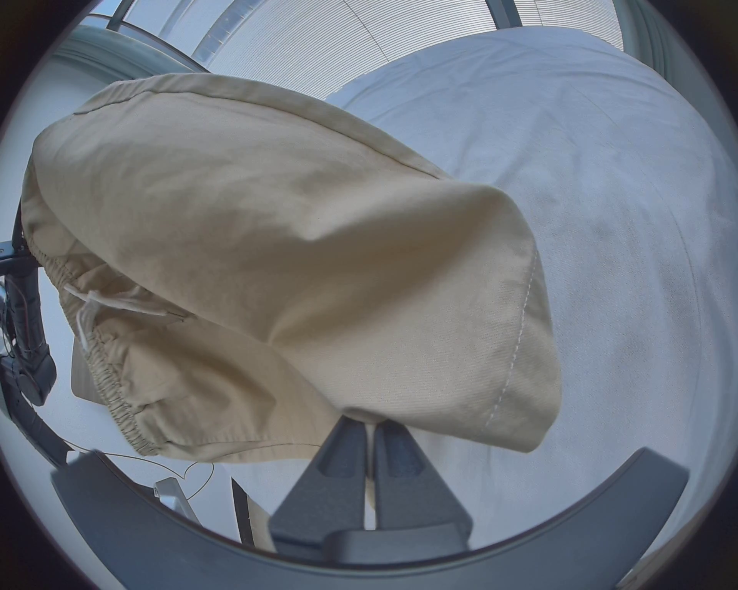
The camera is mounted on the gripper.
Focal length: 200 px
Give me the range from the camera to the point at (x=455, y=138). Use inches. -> Roughly 8 in from the viewpoint.
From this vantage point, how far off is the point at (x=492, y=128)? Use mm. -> Close to 183 mm.
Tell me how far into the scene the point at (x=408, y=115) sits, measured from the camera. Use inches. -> It's 11 in away.
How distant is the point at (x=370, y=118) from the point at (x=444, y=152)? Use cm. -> Close to 26 cm.
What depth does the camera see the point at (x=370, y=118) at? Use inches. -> The depth is 14 in.
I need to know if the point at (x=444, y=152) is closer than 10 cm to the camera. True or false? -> False.
